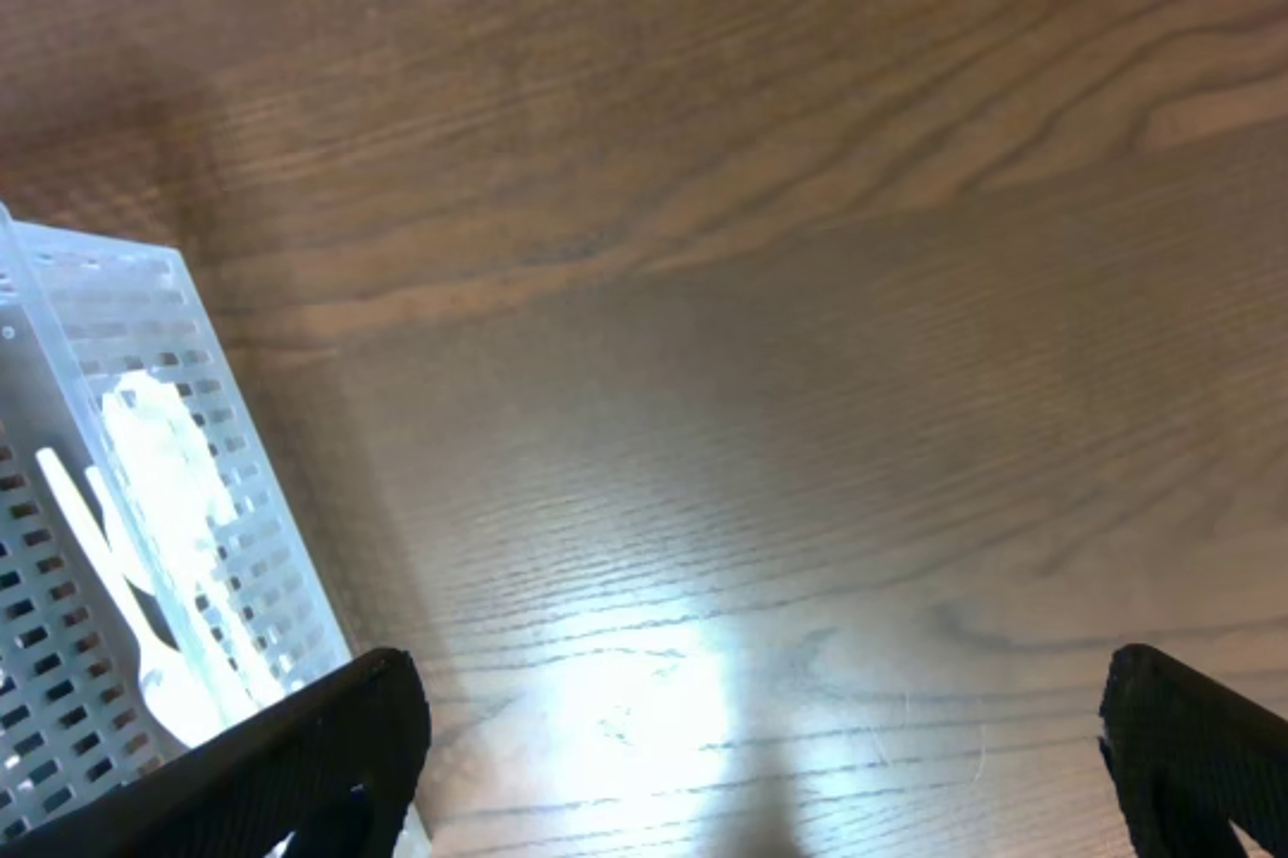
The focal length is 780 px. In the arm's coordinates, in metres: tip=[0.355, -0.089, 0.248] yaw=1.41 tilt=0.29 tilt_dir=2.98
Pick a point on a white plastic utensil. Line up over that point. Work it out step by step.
White plastic utensil: at (175, 694)
Spot straight below the gripper: (753, 423)
Gap right in the picture ≈ -0.277 m
Gap up in the picture ≈ -0.132 m
Picture right, in the arm's axes = (cos(yaw), sin(yaw)) = (cos(1.41), sin(1.41)) = (0.160, 0.987)
Picture up, in the arm's axes = (-sin(yaw), cos(yaw)) = (-0.987, 0.160)
Move = gap right × picture right + gap up × picture up = -0.277 × (0.160, 0.987) + (-0.132) × (-0.987, 0.160) = (0.086, -0.295) m
New position = tip + move = (0.355, -0.089) + (0.086, -0.295) = (0.441, -0.384) m
Length of the move = √(0.086² + (-0.295)²) = 0.307 m
Lined up to begin with (within 0.02 m)? 0.307 ≥ 0.02, so no
